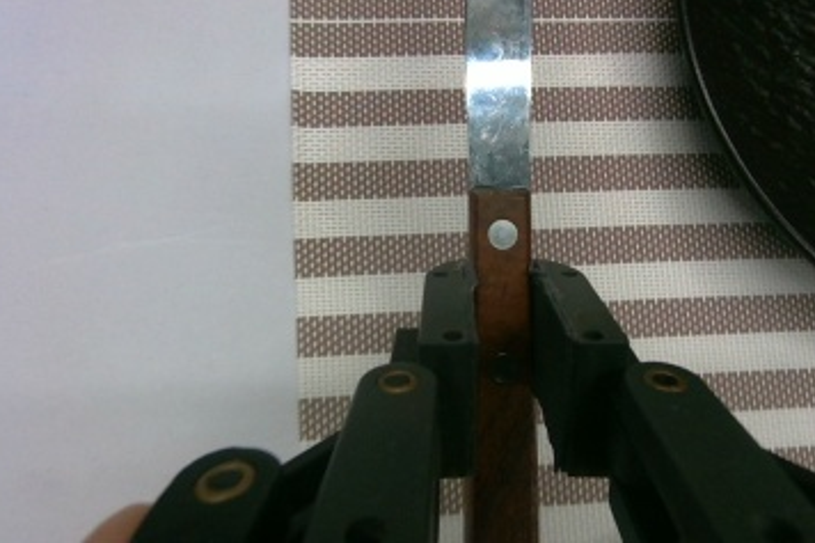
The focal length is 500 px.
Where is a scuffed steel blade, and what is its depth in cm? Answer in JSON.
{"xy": [497, 170], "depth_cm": 9.2}
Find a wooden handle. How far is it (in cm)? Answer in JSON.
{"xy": [502, 484], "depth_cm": 9.1}
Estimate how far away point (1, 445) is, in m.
0.132
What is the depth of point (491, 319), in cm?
9.1
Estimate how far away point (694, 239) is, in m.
0.155
